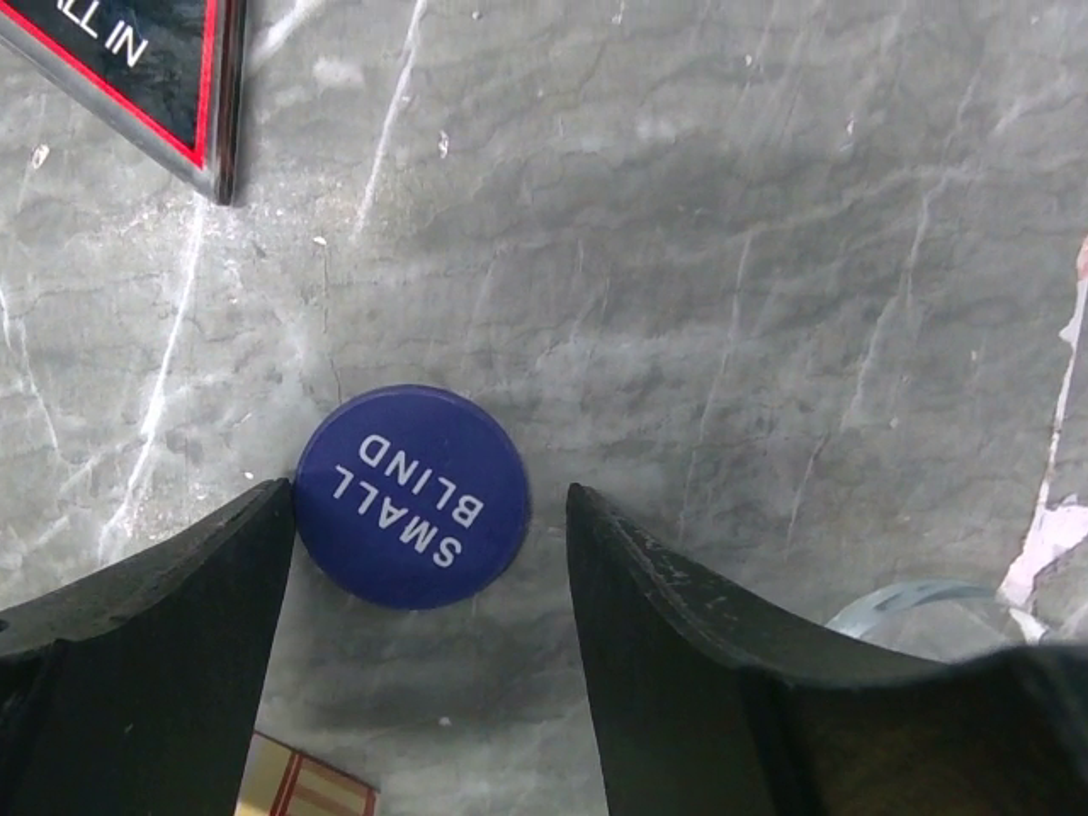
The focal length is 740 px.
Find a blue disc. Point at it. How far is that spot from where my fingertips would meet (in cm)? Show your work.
Where the fingertips would meet: at (426, 499), depth ≈ 14.9 cm
Blue disc: at (412, 485), depth ≈ 14.5 cm
Forward = object depth - fingertip depth = 14.5 - 14.9 = -0.4 cm
Right of the fingertips ≈ -0.3 cm
Down from the fingertips ≈ -0.3 cm
Straight-line distance = √(forward² + right² + down²) = √((-0.4)² + (-0.3)² + (-0.3)²) = 0.6 cm
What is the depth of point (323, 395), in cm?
14.8
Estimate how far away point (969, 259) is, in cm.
14.1
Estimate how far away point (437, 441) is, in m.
0.144
